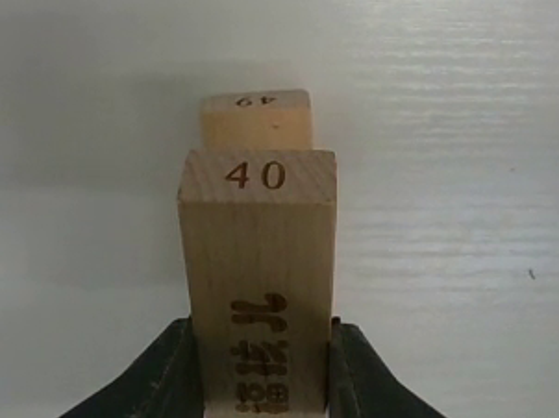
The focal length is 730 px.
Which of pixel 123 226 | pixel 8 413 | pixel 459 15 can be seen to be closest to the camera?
pixel 459 15

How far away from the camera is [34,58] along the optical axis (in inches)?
6.61

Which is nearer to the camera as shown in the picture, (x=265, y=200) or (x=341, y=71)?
(x=265, y=200)

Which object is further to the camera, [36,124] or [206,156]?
[36,124]

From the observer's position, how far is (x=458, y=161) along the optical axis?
178mm

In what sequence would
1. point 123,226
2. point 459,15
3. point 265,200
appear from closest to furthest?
point 265,200
point 459,15
point 123,226

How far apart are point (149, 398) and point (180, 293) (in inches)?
3.71

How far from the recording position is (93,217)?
183mm

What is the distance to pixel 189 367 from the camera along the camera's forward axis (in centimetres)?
12.2

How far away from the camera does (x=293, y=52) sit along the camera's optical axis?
0.549 ft

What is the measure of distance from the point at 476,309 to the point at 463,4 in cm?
8.0

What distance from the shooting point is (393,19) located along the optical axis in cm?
16.5

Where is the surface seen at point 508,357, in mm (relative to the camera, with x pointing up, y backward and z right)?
(-42, -201, 65)

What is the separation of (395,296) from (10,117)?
0.349ft

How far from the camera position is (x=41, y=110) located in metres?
0.17

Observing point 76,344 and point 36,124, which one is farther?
point 76,344

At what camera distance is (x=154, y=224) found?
0.18 meters

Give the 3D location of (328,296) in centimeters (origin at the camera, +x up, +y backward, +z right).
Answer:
(-1.5, -12.3, 0.8)

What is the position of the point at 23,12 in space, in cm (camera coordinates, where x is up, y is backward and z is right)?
(4.3, -16.4, -5.7)

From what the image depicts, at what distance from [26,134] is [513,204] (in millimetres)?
121

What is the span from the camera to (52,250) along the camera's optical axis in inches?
7.36

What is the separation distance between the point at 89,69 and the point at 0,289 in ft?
0.21

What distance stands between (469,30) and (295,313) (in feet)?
0.27
